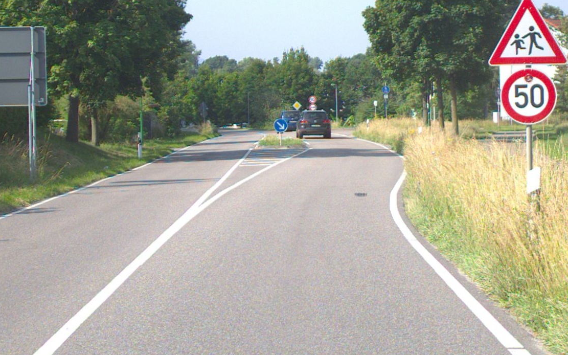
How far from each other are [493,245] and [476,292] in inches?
76.1

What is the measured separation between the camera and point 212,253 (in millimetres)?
18758

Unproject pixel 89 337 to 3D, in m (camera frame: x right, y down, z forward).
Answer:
(-1.31, 1.07, 11.83)

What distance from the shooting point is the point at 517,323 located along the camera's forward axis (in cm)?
1280

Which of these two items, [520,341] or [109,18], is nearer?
[520,341]

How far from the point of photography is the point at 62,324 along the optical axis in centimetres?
1252

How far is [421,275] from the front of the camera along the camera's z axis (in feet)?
54.2

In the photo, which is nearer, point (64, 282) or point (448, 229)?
point (64, 282)

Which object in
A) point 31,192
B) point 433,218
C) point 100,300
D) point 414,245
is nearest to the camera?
point 100,300

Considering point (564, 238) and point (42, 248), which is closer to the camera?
point (564, 238)

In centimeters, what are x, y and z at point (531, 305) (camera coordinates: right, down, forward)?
(191, 98, 1350)

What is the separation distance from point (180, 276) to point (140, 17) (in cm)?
5433

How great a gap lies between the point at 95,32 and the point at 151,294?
46.7 m

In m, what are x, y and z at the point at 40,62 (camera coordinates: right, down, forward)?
(-5.49, -2.57, 39.49)

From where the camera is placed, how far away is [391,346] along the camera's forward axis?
11604 millimetres

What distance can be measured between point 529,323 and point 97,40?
49.6 metres

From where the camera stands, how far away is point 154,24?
61.2 metres

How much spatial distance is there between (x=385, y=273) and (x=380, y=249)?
2286 millimetres

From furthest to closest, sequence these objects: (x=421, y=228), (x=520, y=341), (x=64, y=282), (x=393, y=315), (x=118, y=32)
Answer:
(x=118, y=32) → (x=421, y=228) → (x=64, y=282) → (x=393, y=315) → (x=520, y=341)

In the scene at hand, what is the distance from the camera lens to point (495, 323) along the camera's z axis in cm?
1276

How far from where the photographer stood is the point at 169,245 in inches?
773

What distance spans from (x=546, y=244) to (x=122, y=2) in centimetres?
5424

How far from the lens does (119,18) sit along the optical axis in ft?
201
